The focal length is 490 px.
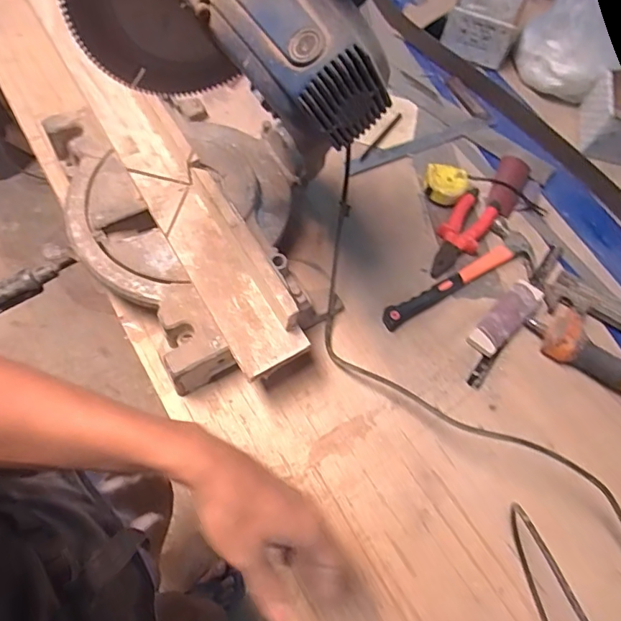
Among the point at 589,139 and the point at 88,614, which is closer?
the point at 88,614

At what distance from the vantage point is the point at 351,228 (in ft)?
2.46

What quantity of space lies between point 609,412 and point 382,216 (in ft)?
1.35

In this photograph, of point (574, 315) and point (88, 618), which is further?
point (574, 315)

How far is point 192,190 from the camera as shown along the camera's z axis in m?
0.66

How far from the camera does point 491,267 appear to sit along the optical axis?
739 millimetres

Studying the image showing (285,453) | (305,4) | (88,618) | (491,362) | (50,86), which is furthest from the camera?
(50,86)

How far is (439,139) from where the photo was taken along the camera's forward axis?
0.85m

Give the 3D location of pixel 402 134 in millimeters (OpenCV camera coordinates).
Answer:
(160, -307, 856)

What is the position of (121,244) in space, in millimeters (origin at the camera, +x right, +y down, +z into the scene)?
(-249, -87, 640)

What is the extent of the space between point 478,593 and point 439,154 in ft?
2.14

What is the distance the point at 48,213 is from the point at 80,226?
119.0cm

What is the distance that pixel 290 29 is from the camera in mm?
332

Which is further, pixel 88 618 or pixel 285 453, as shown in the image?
pixel 285 453

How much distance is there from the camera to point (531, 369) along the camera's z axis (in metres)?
0.69

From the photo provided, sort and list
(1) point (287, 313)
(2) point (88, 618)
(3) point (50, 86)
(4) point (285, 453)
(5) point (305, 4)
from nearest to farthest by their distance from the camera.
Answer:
(5) point (305, 4)
(2) point (88, 618)
(1) point (287, 313)
(4) point (285, 453)
(3) point (50, 86)

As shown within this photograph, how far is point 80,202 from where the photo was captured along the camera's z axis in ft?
2.13

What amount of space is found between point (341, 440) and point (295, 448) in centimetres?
6.0

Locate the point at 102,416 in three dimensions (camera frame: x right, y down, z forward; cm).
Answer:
(-14.2, 7.2, 33.5)

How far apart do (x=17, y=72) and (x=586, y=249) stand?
98.1 centimetres

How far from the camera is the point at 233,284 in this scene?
60.5 centimetres

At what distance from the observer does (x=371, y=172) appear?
809 millimetres

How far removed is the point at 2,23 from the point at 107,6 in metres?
0.70
